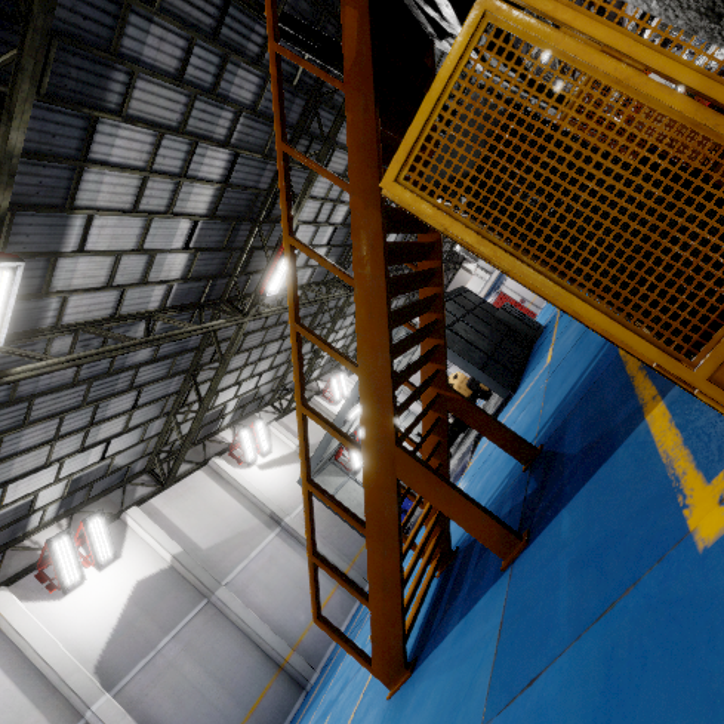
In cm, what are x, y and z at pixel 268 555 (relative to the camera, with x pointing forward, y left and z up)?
(1795, 328, -691)

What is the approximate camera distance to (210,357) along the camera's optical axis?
56.5ft

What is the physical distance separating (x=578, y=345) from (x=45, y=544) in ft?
47.7

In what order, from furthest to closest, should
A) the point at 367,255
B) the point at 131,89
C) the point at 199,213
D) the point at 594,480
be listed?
the point at 199,213
the point at 131,89
the point at 367,255
the point at 594,480

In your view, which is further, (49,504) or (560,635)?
(49,504)

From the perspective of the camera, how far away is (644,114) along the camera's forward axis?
550 cm

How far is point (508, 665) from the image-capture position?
3.31 metres

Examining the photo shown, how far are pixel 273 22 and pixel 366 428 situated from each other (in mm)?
4059

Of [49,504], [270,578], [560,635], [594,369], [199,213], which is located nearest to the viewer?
[560,635]

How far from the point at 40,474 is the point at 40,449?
110cm

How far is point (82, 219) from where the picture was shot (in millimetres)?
9504

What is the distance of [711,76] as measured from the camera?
1.74 m

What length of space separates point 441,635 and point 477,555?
1090 millimetres

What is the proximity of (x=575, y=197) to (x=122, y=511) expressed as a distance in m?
17.9

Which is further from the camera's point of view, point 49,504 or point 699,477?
point 49,504

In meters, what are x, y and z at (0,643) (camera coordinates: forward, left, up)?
(12.64, 8.63, -6.70)

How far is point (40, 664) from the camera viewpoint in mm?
12519

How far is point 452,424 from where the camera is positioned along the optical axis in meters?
18.5

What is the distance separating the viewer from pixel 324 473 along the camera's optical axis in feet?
64.5

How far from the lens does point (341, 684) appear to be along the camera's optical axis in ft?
32.0

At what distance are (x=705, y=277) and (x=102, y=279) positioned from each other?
11.5 m

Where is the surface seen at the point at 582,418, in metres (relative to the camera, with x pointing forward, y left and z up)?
(5.48, -2.62, -0.65)

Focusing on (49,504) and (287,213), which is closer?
(287,213)
